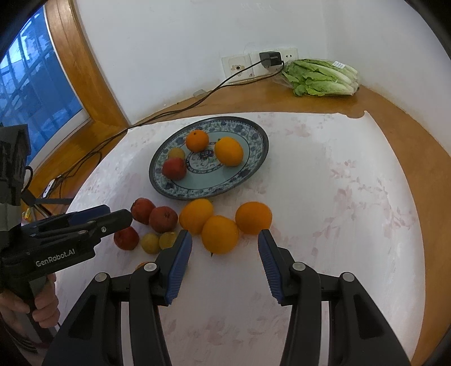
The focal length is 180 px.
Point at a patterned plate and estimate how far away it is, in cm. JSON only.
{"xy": [255, 158], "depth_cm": 21.7}
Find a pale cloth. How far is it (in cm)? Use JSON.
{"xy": [352, 211], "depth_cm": 14.8}
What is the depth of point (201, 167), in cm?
23.7
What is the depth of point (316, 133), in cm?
23.7
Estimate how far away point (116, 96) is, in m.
0.378
